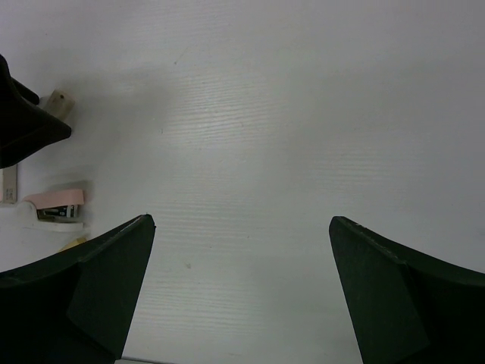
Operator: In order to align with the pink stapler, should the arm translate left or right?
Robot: That's left.
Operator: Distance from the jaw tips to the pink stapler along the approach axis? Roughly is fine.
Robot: 8 cm.
